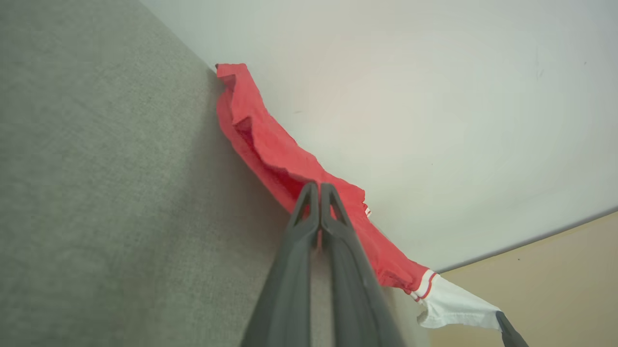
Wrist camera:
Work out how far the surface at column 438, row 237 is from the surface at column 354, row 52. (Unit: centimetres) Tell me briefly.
Straight line: 82.6 cm.
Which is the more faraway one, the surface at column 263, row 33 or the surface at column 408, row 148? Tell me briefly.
I think the surface at column 408, row 148.
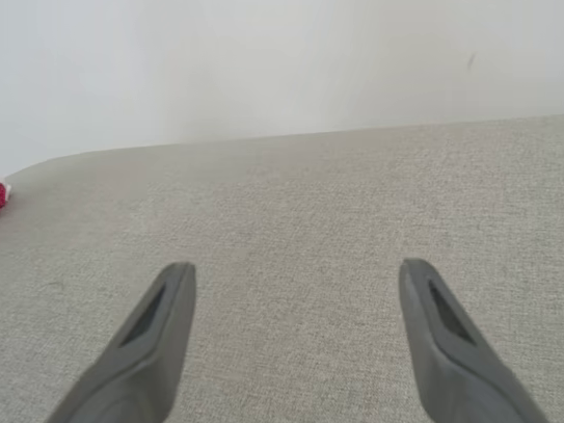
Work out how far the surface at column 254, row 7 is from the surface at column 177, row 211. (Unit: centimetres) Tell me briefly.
Straight line: 35.3 cm.
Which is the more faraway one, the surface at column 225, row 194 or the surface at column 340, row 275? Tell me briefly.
I think the surface at column 225, row 194.
